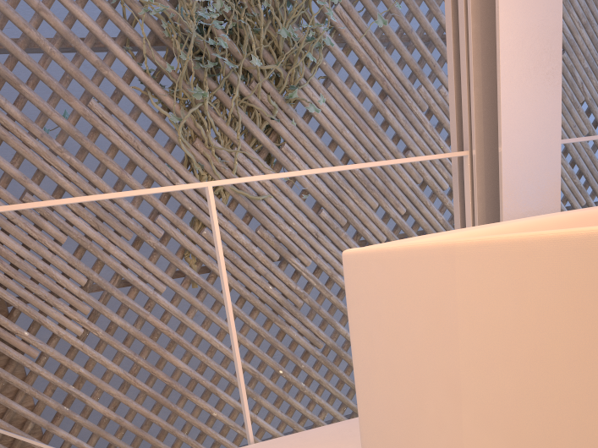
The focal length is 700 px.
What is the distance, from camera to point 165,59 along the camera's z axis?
2917mm

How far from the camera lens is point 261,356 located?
2.97 meters

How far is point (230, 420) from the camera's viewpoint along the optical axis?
113 inches

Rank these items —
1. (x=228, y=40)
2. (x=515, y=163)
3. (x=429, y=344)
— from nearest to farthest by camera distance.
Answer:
1. (x=429, y=344)
2. (x=515, y=163)
3. (x=228, y=40)

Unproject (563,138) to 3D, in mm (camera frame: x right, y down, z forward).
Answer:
(1314, -381, 3954)

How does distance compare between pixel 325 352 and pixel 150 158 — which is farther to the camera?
pixel 325 352

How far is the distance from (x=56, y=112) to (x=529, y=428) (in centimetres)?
227

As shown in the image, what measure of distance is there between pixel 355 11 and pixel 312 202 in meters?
1.52

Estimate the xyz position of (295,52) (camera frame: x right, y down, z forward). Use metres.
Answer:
(-0.02, -0.60, 3.18)

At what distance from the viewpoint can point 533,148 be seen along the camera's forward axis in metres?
1.56

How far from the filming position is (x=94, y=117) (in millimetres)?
2720

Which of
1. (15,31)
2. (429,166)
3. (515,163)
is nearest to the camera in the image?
(515,163)

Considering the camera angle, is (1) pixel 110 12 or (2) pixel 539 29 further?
(1) pixel 110 12

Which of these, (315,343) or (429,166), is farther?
(429,166)

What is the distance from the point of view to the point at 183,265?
2.83 m

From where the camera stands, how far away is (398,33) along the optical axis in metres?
3.51

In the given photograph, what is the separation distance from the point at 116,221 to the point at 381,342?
190cm

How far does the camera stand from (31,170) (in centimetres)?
402

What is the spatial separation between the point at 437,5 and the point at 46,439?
243cm

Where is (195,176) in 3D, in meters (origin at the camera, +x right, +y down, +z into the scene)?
(-0.39, -0.16, 2.91)

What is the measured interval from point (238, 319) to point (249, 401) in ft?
1.68

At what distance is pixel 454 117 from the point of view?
1.65 metres

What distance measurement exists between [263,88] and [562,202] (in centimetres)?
182
